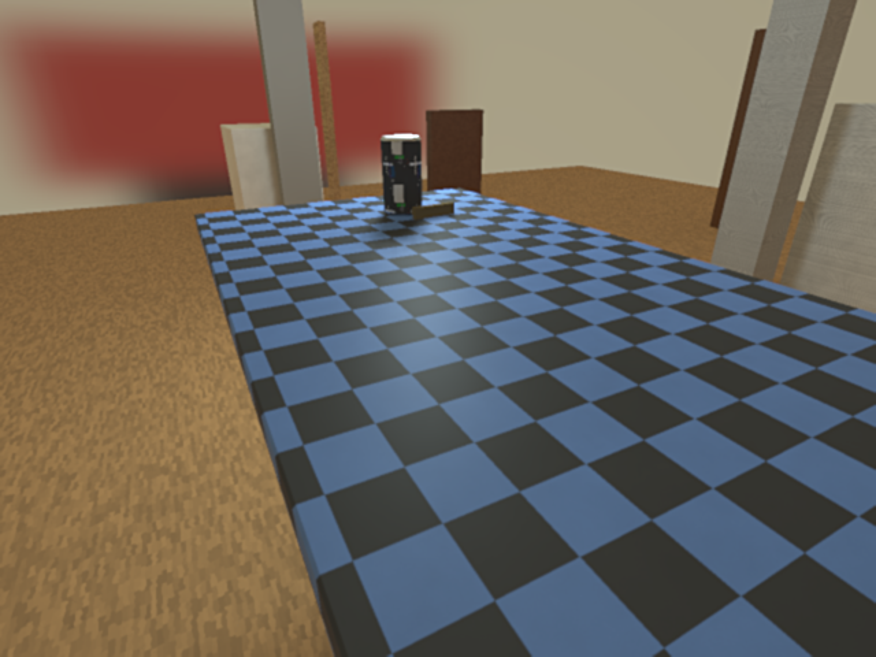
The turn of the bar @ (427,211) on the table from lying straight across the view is 34°.
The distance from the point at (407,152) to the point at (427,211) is 9.6 cm.
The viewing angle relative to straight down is 65°.
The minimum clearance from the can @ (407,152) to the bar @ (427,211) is 1.9 cm.
